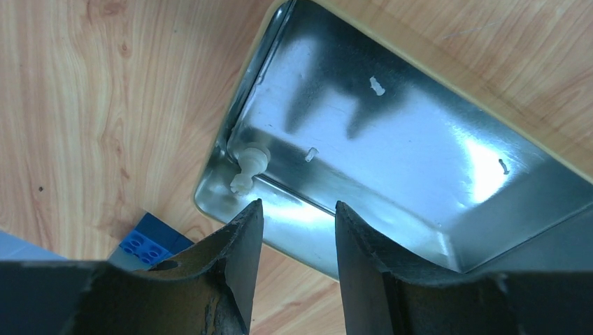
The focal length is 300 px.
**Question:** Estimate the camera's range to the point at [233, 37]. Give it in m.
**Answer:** The camera is 0.145 meters from the point at [233, 37].

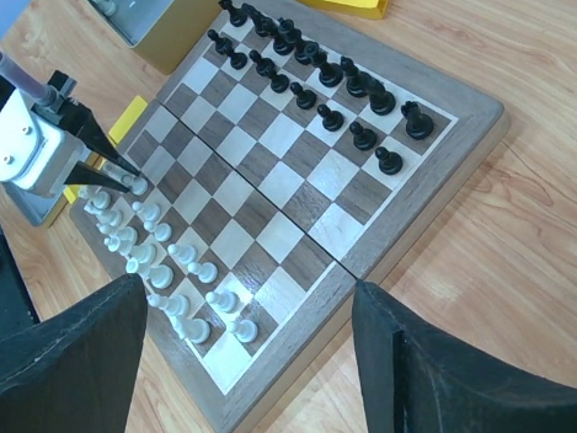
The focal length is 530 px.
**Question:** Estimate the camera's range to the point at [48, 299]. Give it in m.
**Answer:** The camera is 0.526 meters from the point at [48, 299].

